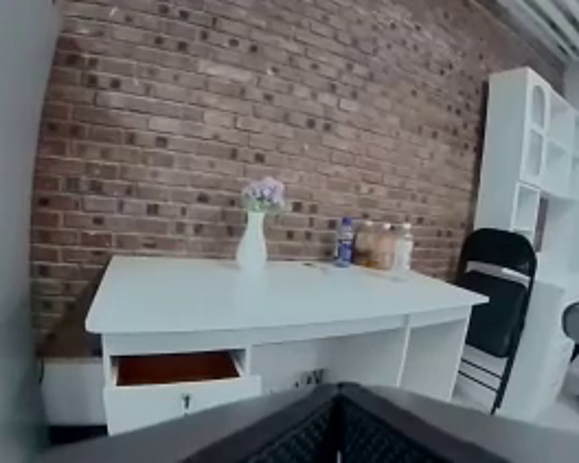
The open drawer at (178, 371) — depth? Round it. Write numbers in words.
eighty-one centimetres

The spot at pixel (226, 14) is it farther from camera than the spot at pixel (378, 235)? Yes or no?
no

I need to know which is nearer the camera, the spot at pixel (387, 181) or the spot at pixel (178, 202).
the spot at pixel (178, 202)

